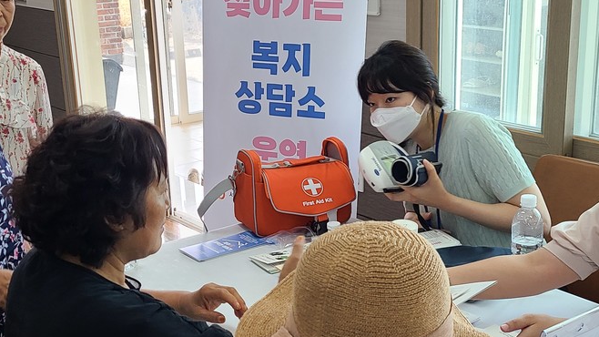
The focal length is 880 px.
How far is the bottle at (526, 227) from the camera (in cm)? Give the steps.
Edge pixels: (528, 193), (528, 253)
Physical size ≈ 12.7 cm
Size in pixels = 253 − 193 = 60 px
Distance = focal length × physical size ÷ size in pixels = 880 × 12.7 ÷ 60 = 186.3 cm
